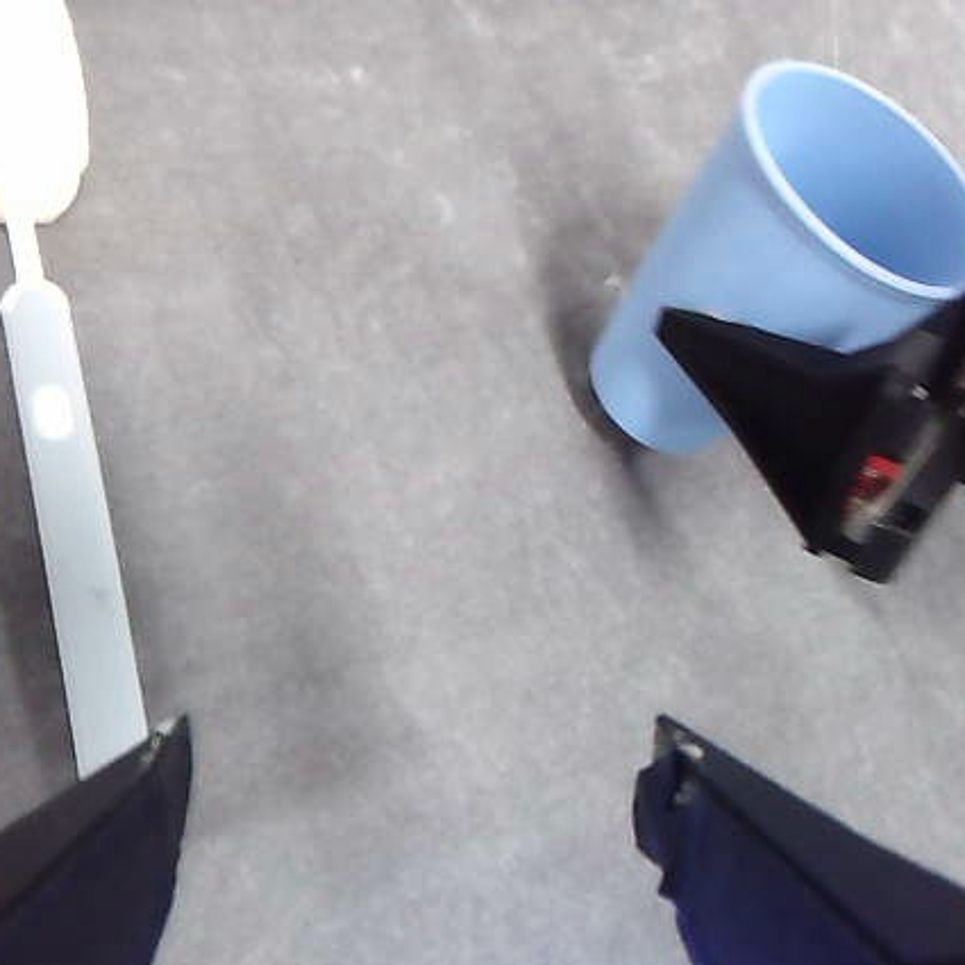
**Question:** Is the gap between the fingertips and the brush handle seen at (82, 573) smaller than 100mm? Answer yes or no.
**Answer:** no

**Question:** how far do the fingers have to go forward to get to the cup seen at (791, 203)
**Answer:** Around 186mm forward.

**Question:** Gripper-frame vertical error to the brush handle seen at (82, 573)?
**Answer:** Go 33mm down.

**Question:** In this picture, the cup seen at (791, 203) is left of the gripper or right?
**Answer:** It's right for the cup seen at (791, 203).

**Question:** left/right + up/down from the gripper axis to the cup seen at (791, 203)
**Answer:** The gripper should go 97mm right and 60mm up.

